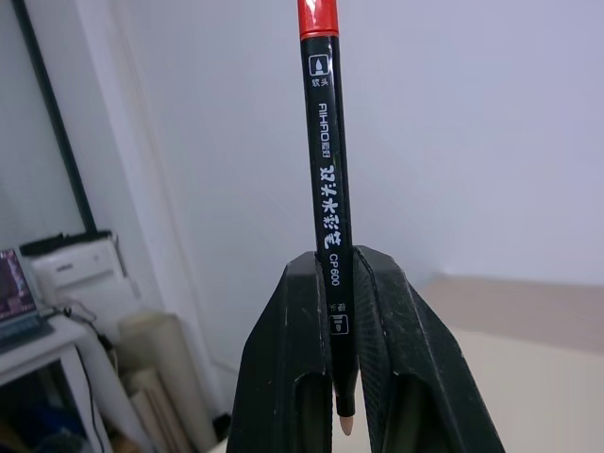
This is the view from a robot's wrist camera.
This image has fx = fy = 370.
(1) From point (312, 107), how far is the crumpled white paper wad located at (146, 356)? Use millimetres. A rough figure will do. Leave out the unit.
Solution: Can't see any crumpled white paper wad
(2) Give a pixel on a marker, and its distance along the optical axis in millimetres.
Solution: (326, 188), 93 mm
